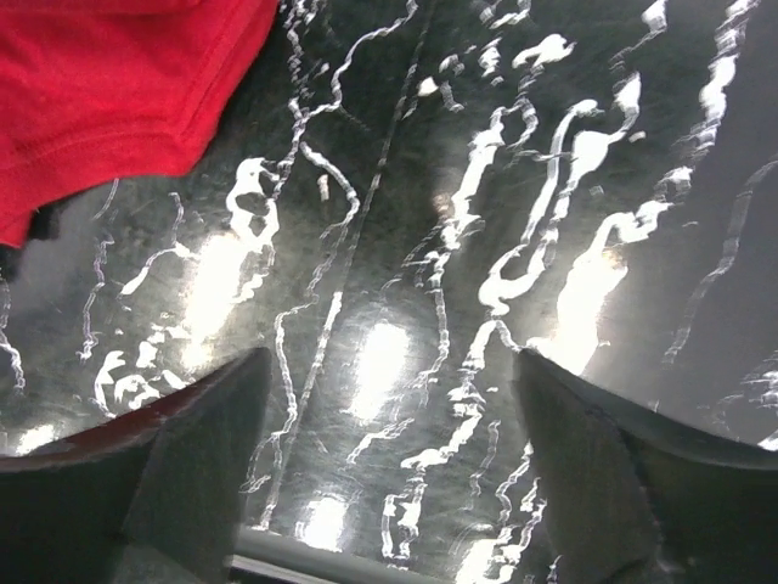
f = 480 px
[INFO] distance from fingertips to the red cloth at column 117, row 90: 6.4 inches
